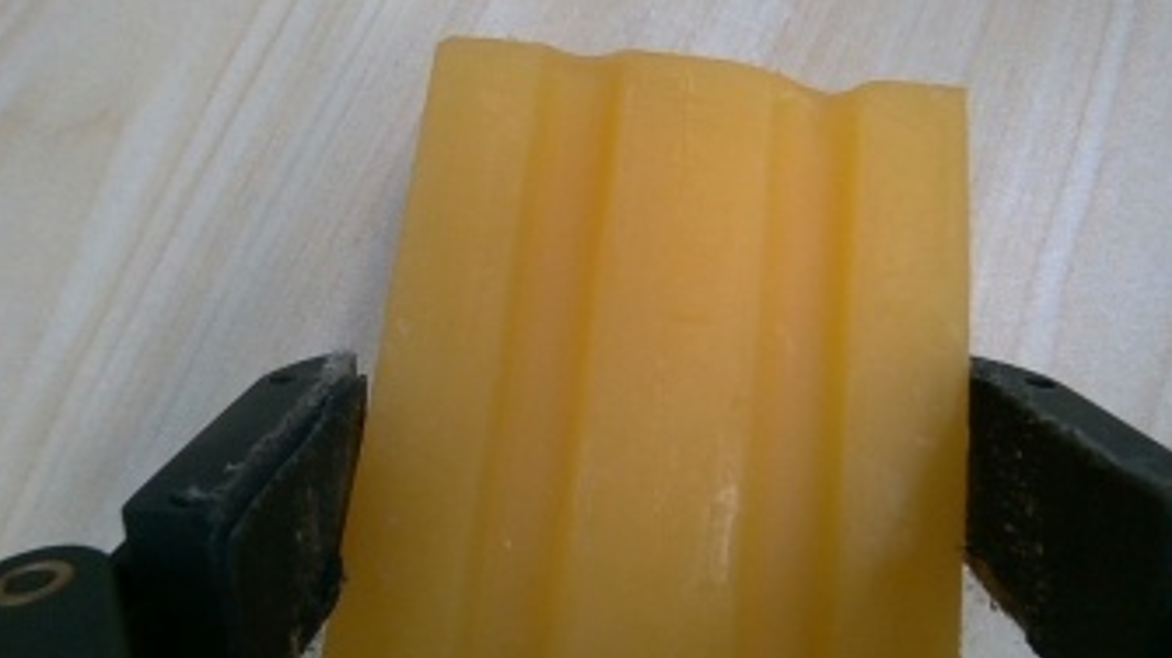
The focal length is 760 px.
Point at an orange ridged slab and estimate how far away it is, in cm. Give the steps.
Location: (680, 418)
Opposite edges: (371, 403), (963, 414)
Span in the image = sqrt((963 - 371)^2 + (414 - 403)^2) = 592 px
Physical span ≈ 6.1 cm
Distance from the camera = focal length * physical span / span in the image = 760 * 6.1 / 592 = 7.8 cm
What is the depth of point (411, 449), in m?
0.078
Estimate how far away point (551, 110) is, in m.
0.087
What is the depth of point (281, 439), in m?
0.073
